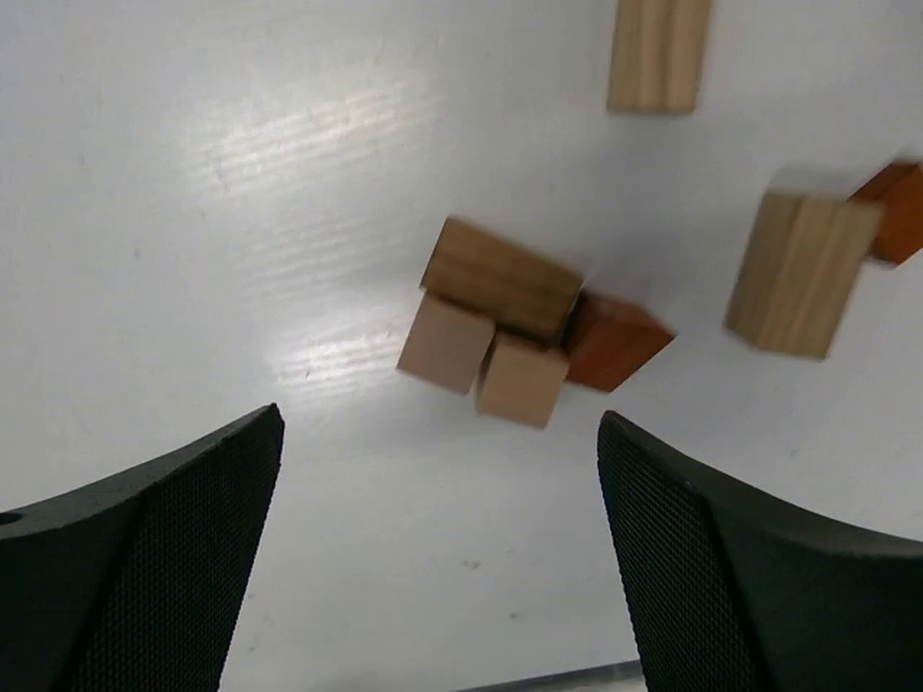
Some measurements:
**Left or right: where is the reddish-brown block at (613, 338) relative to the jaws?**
Right

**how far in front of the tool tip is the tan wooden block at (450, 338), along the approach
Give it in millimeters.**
62 millimeters

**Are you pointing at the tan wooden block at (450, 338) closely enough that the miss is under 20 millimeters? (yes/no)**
No

